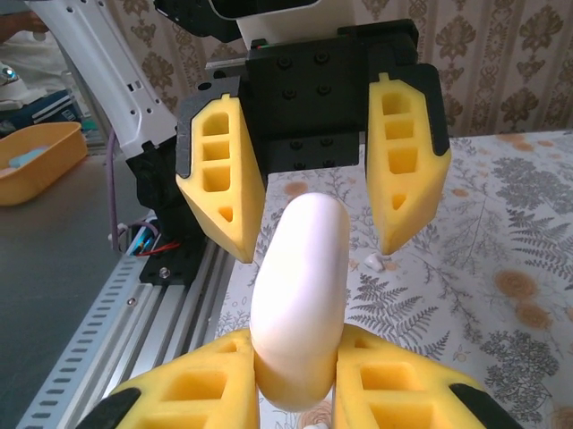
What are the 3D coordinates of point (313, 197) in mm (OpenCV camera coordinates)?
(7, -5, 104)

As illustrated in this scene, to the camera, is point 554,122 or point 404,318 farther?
point 554,122

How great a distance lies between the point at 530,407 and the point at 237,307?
0.923 ft

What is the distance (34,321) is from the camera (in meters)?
0.41

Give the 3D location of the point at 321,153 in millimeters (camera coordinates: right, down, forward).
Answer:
(17, -32, 184)

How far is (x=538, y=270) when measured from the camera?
0.38 m

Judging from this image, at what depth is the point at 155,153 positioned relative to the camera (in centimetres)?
39.1

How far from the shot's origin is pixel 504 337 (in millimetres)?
325

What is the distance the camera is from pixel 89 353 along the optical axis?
0.37 meters

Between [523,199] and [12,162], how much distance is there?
3.109 ft

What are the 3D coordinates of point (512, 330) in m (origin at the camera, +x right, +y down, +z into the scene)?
(0.213, 0.111, 0.330)

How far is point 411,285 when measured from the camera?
38.8 centimetres

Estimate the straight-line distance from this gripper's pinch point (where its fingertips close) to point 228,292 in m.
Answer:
0.33

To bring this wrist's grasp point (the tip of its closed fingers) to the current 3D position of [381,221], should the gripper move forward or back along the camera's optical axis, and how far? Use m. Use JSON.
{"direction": "forward", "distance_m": 0.026}

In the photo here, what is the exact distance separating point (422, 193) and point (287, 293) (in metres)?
0.07

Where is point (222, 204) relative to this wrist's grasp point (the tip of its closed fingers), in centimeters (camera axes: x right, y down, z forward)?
(-2.5, -3.9, 3.3)

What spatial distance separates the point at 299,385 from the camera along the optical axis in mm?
76

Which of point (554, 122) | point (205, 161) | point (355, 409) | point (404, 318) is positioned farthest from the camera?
point (554, 122)

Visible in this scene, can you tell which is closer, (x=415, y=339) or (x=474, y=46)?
(x=415, y=339)

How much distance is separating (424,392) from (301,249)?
0.126ft

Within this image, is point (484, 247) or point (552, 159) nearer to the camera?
point (484, 247)

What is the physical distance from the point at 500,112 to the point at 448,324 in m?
0.55

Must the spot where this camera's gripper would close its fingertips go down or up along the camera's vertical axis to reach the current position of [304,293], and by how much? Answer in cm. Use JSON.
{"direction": "up", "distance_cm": 1.9}

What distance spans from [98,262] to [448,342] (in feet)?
1.48

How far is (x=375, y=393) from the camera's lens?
61 mm

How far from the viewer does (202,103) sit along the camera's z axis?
145mm

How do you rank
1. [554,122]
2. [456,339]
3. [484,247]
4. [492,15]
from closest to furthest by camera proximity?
[456,339]
[484,247]
[492,15]
[554,122]
